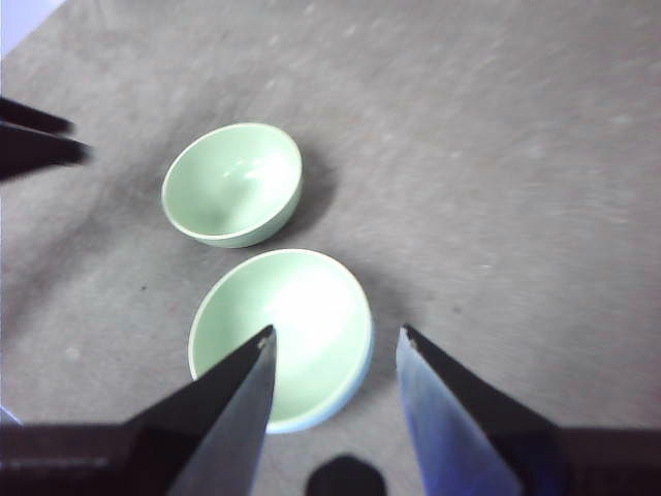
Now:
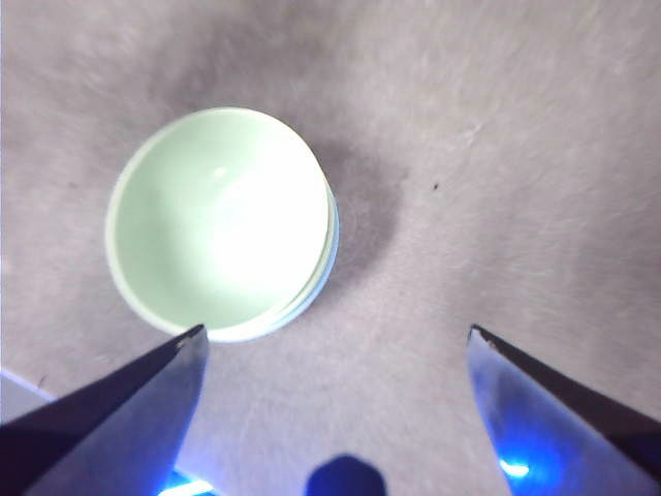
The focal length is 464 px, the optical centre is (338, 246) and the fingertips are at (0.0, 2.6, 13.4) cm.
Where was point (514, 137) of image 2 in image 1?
[527, 272]
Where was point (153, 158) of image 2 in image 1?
[231, 281]
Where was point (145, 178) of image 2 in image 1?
[223, 295]
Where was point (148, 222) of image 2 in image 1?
[220, 327]
